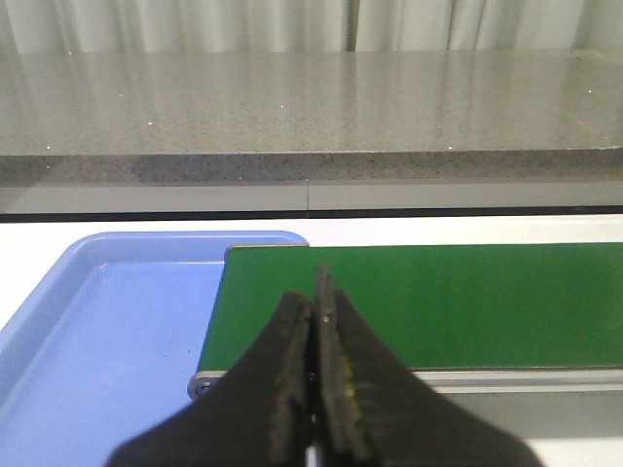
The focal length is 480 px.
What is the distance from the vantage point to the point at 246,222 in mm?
620

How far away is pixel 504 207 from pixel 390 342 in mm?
355

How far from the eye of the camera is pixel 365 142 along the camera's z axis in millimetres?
603

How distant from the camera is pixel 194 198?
61.7 cm

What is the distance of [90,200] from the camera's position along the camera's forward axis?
0.617 m

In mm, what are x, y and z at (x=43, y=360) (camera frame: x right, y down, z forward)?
(-232, 128, 415)

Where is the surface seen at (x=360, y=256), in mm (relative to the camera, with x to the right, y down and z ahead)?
(44, 41, 437)

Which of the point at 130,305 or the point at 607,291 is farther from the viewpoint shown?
the point at 130,305

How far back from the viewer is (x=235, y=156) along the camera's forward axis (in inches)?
22.98

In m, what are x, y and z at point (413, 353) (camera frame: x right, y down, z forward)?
(0.070, 0.099, 0.334)

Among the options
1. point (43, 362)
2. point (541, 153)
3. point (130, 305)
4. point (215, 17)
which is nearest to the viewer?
point (43, 362)

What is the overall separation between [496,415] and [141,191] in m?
0.470

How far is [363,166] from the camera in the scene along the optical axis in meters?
0.592

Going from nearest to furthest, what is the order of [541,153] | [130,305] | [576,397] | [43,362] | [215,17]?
[576,397]
[43,362]
[130,305]
[541,153]
[215,17]

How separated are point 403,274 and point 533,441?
15.2 cm

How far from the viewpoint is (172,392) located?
1.256 feet

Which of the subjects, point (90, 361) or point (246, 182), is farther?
point (246, 182)

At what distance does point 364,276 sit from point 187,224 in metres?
0.292

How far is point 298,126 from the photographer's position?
65.6 cm

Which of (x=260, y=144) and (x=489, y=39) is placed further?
(x=489, y=39)

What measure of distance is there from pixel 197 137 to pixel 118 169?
0.346 ft

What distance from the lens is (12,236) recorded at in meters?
0.591

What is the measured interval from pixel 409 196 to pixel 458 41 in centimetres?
59.9
